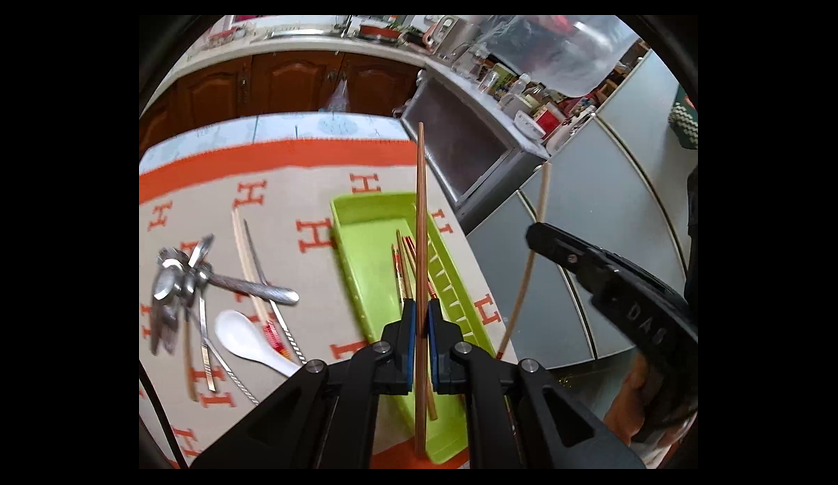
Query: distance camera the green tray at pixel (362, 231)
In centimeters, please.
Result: 27.1 cm
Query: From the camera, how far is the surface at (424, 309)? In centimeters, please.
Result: 11.9 cm
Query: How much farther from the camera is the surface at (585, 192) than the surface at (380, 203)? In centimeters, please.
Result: 14.3 cm
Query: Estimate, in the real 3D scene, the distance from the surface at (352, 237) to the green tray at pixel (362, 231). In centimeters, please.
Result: 1.6 cm
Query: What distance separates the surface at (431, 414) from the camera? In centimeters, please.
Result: 18.7 cm
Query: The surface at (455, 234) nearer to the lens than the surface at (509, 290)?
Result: yes
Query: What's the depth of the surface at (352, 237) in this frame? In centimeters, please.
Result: 26.1 cm
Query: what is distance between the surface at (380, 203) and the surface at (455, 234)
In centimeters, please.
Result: 13.6 cm
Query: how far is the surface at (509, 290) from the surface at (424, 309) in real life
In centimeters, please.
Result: 62.8 cm
